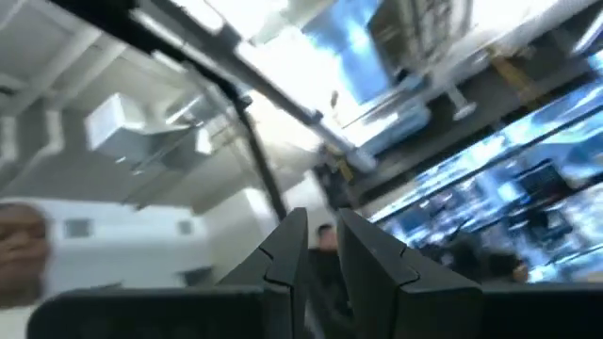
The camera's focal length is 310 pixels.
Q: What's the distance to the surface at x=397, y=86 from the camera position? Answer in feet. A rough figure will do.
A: 13 ft
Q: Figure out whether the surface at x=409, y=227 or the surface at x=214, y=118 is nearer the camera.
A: the surface at x=214, y=118
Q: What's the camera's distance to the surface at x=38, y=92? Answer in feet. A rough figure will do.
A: 6 ft
